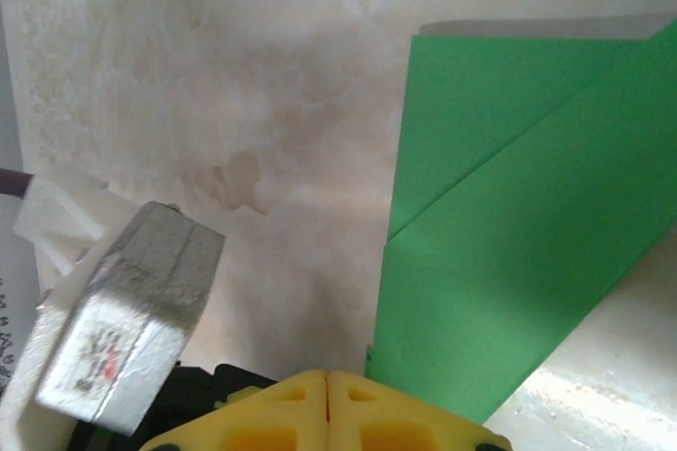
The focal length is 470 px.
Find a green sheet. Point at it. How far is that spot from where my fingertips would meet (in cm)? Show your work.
Where the fingertips would meet: at (325, 395), depth ≈ 9.3 cm
Green sheet: at (496, 270), depth ≈ 11.3 cm
Ahead = object depth - fingertip depth = 11.3 - 9.3 = 2.0 cm
Right of the fingertips ≈ 4.2 cm
Down from the fingertips ≈ -2.3 cm
Total distance = sqrt(ahead^2 + right^2 + down^2) = sqrt(2.0^2 + 4.2^2 + (-2.3)^2) = 5.2 cm
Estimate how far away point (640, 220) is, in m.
0.091
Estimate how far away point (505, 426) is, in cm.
12.3
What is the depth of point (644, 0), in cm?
8.7
